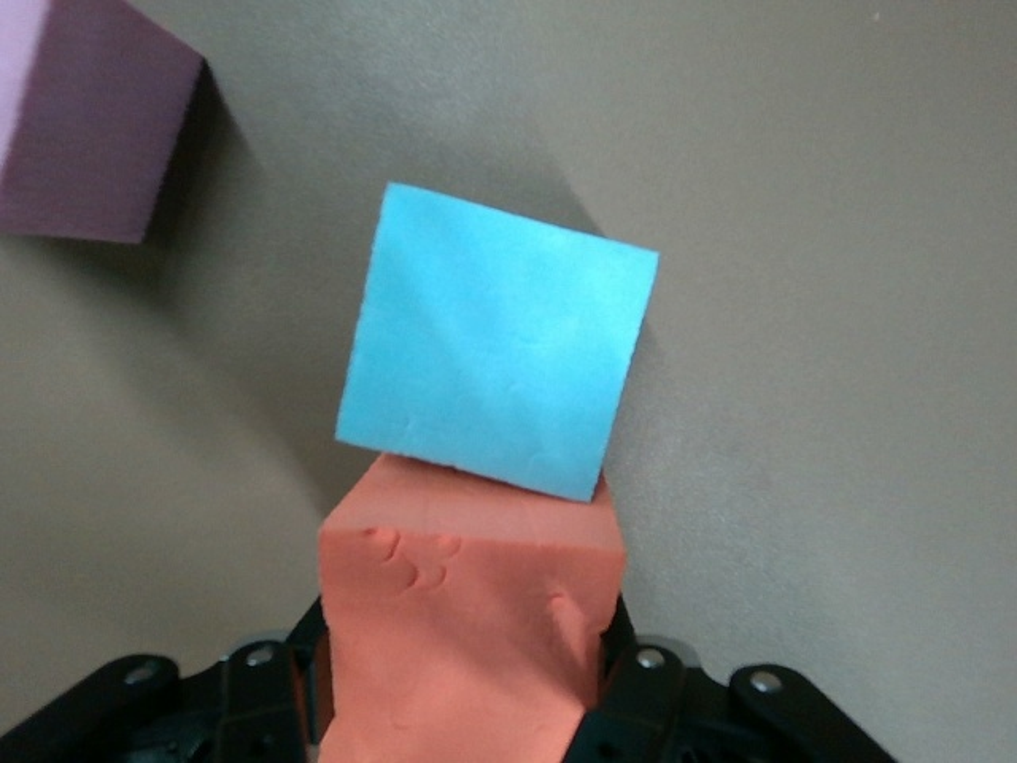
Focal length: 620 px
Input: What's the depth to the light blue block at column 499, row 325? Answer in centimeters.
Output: 13.5
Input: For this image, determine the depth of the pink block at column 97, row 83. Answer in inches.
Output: 5.8
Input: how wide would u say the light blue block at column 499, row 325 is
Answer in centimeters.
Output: 6.0
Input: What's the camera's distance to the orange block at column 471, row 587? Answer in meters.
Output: 0.125
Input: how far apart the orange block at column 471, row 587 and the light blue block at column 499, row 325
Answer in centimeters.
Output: 5.5
